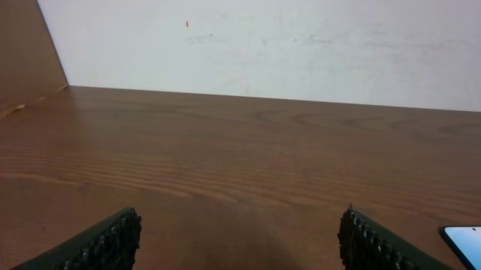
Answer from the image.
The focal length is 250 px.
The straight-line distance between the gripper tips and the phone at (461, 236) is 32 centimetres.
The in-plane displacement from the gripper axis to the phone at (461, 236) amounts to 25 centimetres to the right and 15 centimetres down.
